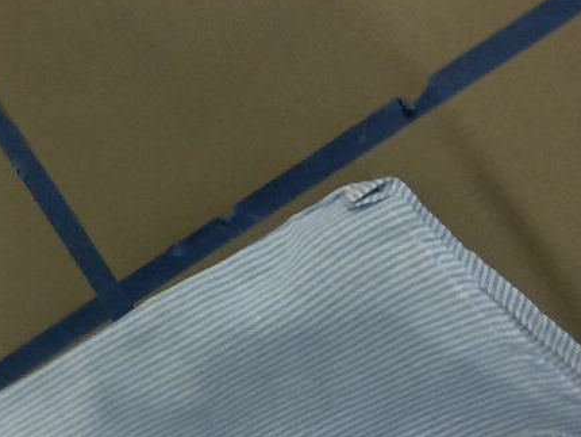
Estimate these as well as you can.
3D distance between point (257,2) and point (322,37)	0.025 m
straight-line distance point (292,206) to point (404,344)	0.060 m
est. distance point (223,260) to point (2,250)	0.088 m
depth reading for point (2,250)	0.230 m
